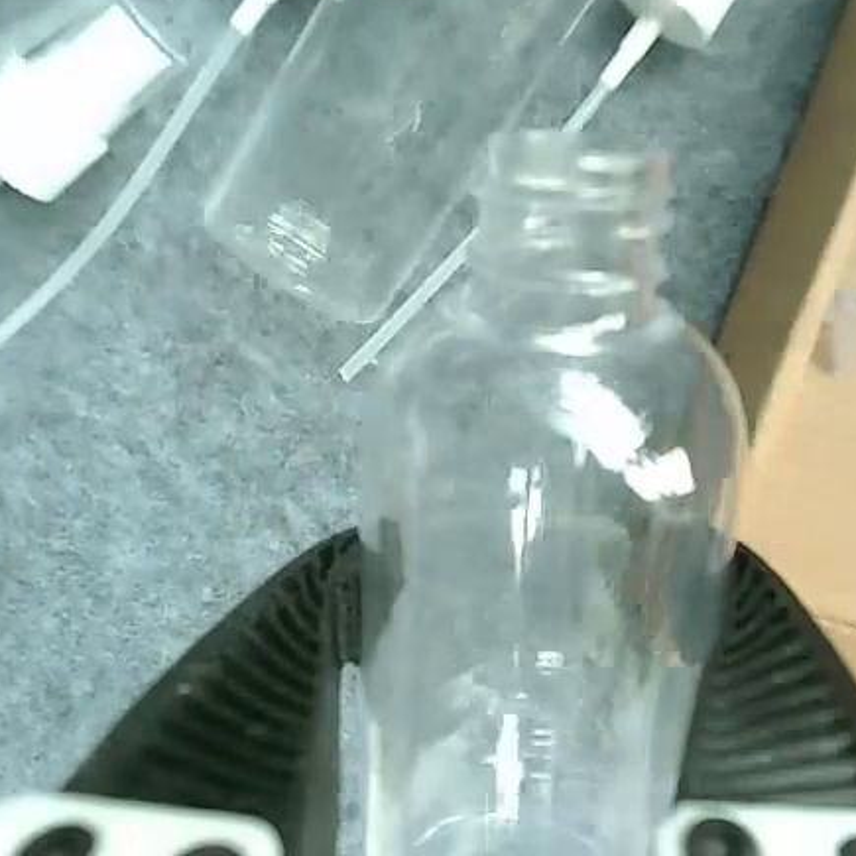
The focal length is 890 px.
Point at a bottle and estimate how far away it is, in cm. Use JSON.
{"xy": [380, 113], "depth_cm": 19.5}
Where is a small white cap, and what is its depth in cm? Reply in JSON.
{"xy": [40, 122], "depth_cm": 17.3}
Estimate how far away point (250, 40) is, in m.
0.188
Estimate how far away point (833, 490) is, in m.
0.226
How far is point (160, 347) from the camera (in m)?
0.204
